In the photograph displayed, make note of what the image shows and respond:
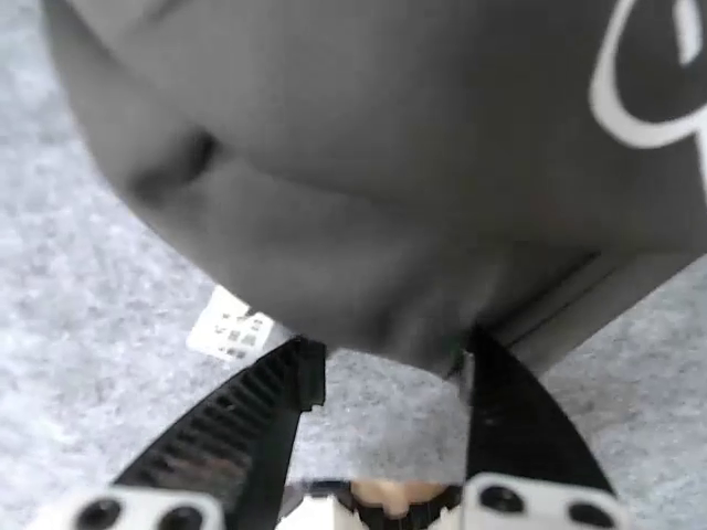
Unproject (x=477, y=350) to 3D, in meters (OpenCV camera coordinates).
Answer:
(0.030, 0.020, 0.112)

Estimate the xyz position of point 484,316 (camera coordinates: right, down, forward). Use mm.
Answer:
(33, 13, 117)

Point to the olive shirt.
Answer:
(363, 188)

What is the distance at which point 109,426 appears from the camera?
5.42 inches

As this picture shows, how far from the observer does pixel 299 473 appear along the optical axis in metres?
0.154

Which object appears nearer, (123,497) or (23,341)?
(123,497)

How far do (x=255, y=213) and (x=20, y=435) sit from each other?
0.098 meters

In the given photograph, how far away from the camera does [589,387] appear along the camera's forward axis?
0.136m

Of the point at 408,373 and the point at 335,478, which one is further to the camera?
the point at 335,478

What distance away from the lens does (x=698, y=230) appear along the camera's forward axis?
3.94 inches

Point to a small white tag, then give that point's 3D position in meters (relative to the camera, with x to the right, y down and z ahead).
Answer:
[230, 326], at (-0.026, 0.015, 0.118)

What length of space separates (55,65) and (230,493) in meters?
0.074

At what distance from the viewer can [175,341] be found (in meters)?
0.120

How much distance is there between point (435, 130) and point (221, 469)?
68 mm

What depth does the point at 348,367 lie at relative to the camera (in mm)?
127

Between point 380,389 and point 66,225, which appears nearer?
point 66,225

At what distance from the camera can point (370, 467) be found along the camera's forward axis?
0.154 m

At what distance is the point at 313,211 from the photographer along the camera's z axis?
0.101 m

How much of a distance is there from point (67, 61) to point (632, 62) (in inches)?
3.65
